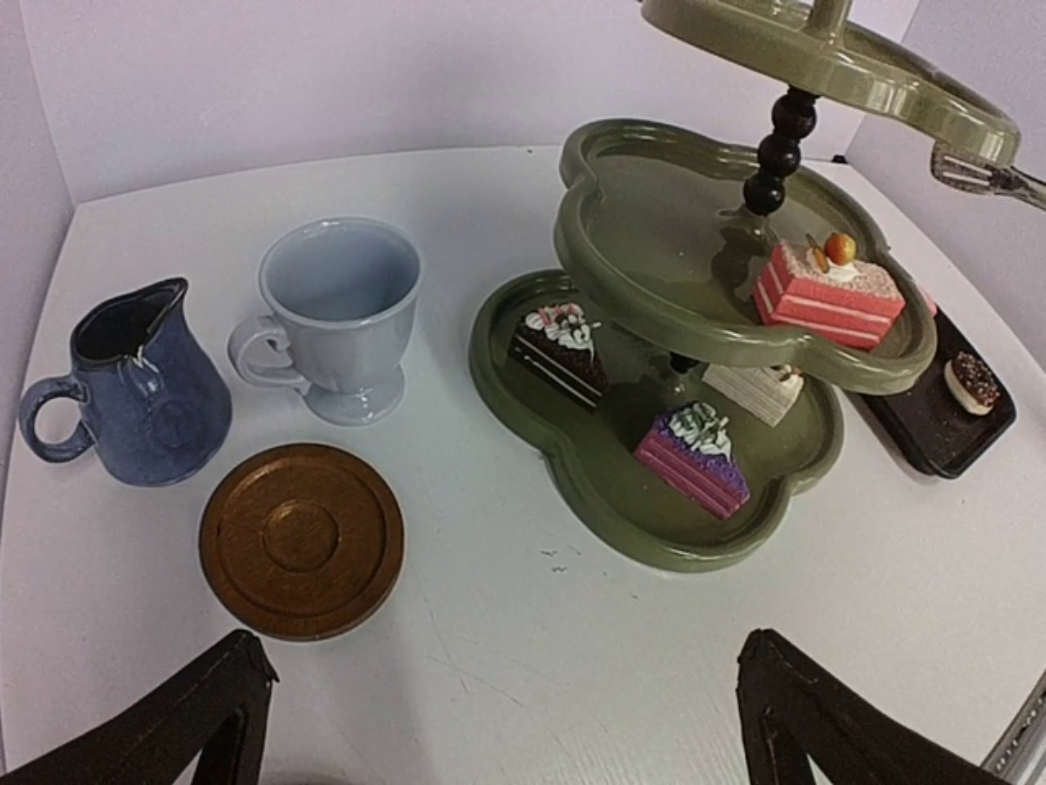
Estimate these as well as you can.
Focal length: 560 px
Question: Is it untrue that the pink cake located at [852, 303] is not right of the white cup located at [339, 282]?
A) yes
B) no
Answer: A) yes

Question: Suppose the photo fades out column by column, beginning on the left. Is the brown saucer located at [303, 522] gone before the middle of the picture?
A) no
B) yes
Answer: B) yes

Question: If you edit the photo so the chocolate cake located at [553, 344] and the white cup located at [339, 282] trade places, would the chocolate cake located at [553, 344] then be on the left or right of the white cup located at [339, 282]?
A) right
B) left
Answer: B) left

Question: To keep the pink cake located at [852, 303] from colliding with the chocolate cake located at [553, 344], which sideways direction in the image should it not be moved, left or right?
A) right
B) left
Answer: B) left

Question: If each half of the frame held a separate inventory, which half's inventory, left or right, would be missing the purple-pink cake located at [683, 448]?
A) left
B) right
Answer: A) left

